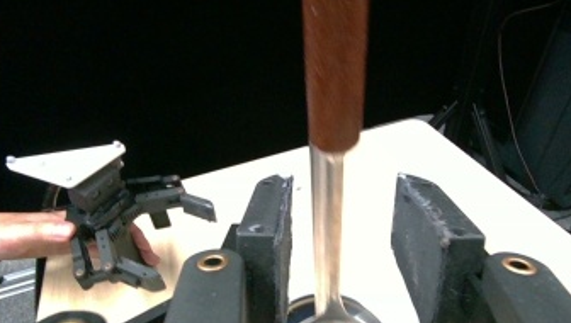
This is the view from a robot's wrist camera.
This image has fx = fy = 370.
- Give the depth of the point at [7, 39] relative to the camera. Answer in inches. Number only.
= 30.6
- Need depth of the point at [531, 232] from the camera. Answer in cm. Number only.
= 42.9
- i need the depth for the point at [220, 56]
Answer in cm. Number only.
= 95.6
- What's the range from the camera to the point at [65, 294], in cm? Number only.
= 41.7
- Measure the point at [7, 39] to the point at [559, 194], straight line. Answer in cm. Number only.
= 159.1
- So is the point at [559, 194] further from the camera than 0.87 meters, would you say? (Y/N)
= Y
